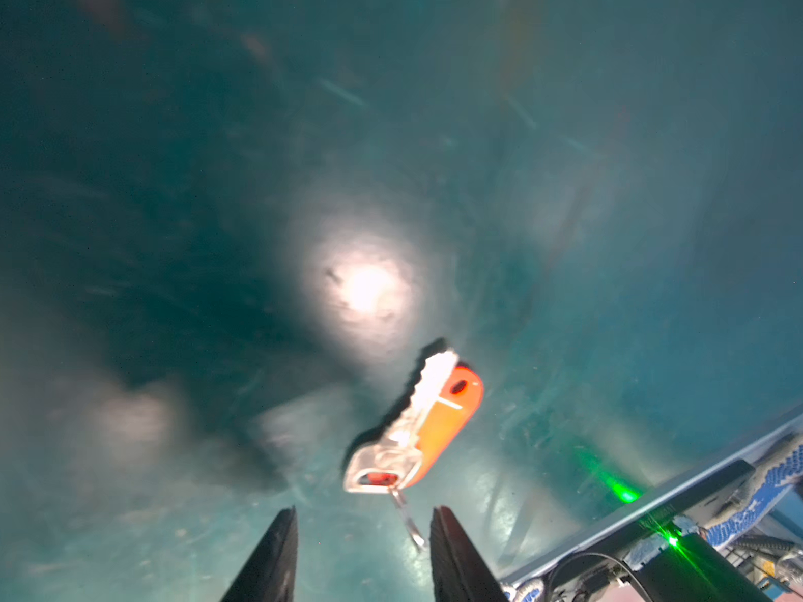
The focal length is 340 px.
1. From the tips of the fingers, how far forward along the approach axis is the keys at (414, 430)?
Around 2.1 cm
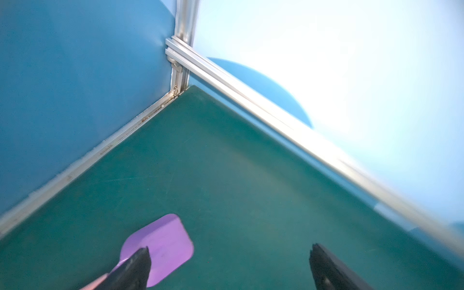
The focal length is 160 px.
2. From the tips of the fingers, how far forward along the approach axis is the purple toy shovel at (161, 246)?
Around 9.4 cm
